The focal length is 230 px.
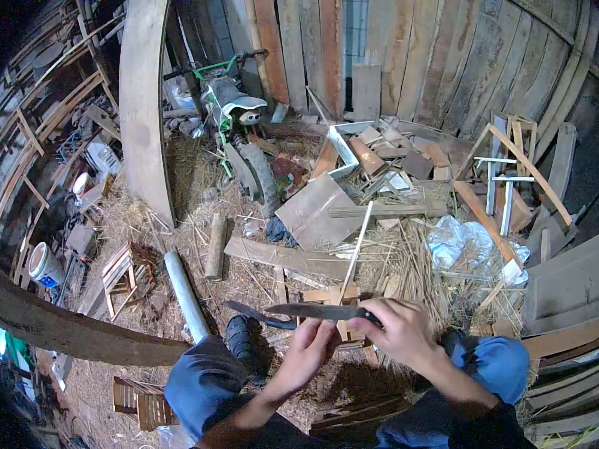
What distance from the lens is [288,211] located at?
3.323ft

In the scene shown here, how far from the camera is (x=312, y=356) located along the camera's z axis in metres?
0.26

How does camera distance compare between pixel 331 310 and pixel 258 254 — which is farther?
pixel 258 254

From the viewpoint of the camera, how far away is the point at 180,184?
1.26 meters

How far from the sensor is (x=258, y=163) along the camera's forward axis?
3.028ft

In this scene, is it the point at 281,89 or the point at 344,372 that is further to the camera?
the point at 281,89

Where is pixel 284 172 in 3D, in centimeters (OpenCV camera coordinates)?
(-8.4, -27.3, 120.0)

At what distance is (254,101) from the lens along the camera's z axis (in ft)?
2.41

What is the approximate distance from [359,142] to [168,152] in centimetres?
125.2

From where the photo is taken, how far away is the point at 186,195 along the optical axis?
1.26 meters

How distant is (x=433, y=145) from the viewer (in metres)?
1.18

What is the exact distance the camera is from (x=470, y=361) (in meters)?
0.31

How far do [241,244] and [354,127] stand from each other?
90.1 cm

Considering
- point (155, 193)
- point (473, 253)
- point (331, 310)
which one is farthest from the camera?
point (155, 193)

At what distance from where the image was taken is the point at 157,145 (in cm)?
95.2

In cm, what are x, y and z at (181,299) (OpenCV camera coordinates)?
(-49.7, 30.7, 82.9)

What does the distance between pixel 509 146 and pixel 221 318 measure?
4.949ft

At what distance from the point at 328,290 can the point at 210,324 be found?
0.50 meters

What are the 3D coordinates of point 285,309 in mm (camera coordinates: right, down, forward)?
(-18, 105, 272)

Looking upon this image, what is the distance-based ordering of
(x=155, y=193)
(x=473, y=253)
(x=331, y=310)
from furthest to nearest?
(x=155, y=193), (x=473, y=253), (x=331, y=310)

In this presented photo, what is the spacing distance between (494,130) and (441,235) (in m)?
0.59

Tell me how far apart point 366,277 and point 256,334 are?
483 millimetres

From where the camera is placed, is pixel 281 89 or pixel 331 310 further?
pixel 281 89
